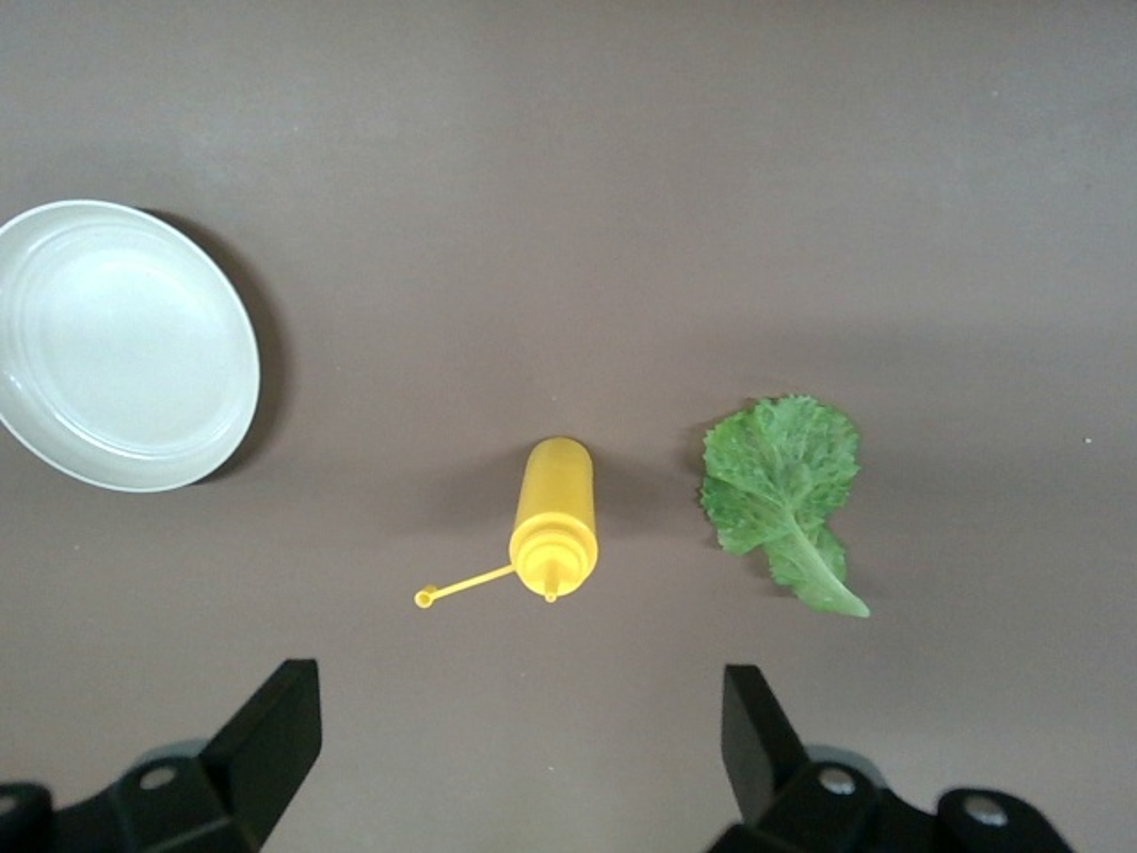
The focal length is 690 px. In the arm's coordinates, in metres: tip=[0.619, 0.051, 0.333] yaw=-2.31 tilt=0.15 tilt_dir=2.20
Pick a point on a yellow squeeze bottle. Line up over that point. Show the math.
Yellow squeeze bottle: pixel (555, 550)
Going straight down, the gripper lands at: (566, 392)
Gap right in the image ≈ -0.002 m
Gap up in the image ≈ -0.050 m
Image right, in the arm's axes = (cos(yaw), sin(yaw)) = (cos(-2.31), sin(-2.31)) = (-0.674, -0.739)
Image up, in the arm's axes = (-sin(yaw), cos(yaw)) = (0.739, -0.674)
Move = gap right * image right + gap up * image up = -0.002 * (-0.674, -0.739) + (-0.050) * (0.739, -0.674) = (-0.036, 0.035) m
Goal = tip + move = (0.619, 0.051) + (-0.036, 0.035) = (0.583, 0.086) m
Length of the move = sqrt((-0.036)^2 + 0.035^2) = 0.050 m
Lined up already (within 0.02 m)? 0.050 >= 0.02, so no
